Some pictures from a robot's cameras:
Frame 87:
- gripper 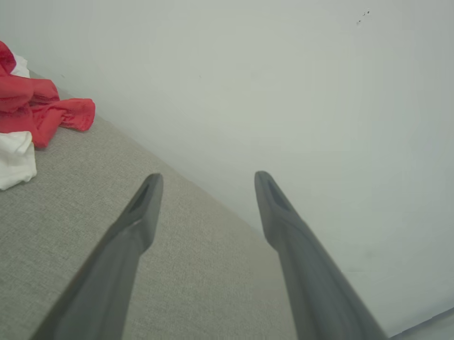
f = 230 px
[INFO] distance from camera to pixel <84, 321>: 5.4 centimetres.
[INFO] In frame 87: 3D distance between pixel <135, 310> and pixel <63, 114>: 28.3 centimetres.
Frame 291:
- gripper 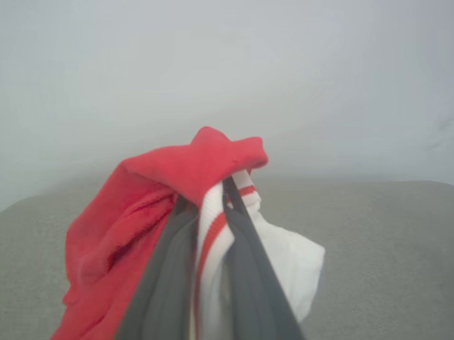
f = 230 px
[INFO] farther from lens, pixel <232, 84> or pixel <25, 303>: Pixel <232, 84>.
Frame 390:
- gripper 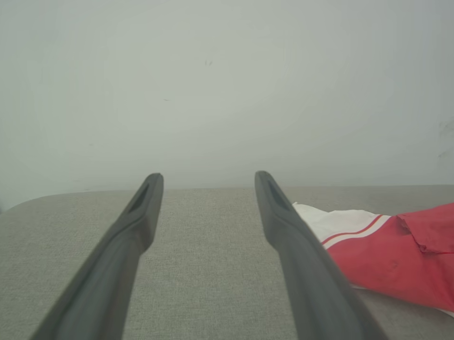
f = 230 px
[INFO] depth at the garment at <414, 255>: 26.3 centimetres.
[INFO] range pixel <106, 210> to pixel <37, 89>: 39.2 centimetres.
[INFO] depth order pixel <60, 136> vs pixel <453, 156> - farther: Pixel <453, 156>.
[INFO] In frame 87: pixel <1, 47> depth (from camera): 25.9 centimetres.
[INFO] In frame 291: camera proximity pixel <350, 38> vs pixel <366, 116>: Pixel <350, 38>.
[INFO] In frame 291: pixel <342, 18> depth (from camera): 44.7 centimetres.
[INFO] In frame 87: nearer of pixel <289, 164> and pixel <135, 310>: Pixel <135, 310>.
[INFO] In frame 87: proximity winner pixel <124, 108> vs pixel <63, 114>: Pixel <63, 114>.
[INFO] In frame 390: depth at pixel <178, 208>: 41.4 centimetres.
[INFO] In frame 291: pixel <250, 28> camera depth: 43.5 centimetres.
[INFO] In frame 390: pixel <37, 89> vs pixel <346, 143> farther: Pixel <346, 143>.
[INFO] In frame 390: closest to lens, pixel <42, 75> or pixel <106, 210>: Pixel <106, 210>.
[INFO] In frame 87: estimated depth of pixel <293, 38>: 54.1 centimetres.
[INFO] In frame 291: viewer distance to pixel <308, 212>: 45.9 centimetres.
